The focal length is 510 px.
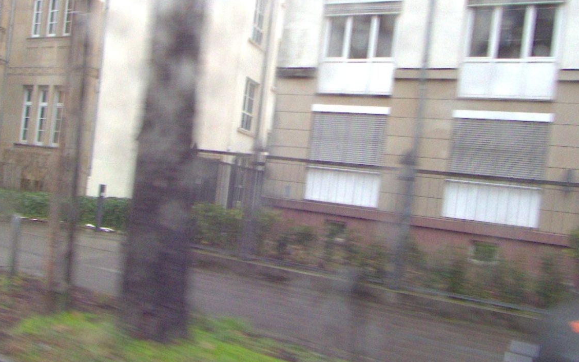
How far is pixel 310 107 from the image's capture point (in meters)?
14.6

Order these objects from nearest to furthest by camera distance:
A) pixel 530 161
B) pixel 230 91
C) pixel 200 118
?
1. pixel 200 118
2. pixel 530 161
3. pixel 230 91

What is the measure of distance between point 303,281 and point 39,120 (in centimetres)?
1517

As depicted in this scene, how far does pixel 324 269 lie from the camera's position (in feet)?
32.5

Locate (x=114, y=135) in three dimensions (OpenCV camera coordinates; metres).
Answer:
(-6.77, -1.68, 19.20)

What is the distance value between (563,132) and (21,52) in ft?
60.9

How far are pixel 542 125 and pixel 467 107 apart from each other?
1.71m

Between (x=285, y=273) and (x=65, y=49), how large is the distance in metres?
4.86

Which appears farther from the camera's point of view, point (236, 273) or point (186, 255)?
point (236, 273)

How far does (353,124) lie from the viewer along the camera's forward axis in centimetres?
1416

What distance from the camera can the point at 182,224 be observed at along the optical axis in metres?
4.25

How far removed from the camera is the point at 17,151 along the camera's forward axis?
19027 mm

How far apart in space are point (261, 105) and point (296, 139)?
34.0 ft

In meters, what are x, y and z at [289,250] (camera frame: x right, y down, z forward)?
(0.00, 1.17, 8.85)

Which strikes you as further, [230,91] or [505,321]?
[230,91]

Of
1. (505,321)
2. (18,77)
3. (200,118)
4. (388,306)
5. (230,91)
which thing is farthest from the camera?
(230,91)

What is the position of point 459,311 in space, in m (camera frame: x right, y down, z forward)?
(2.34, 1.75, 7.17)

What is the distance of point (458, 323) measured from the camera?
22.8 feet

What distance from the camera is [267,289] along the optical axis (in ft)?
25.3

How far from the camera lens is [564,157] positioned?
12213mm

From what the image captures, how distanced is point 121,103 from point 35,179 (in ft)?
14.0

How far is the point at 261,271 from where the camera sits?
8.31 meters

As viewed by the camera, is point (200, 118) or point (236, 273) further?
point (236, 273)
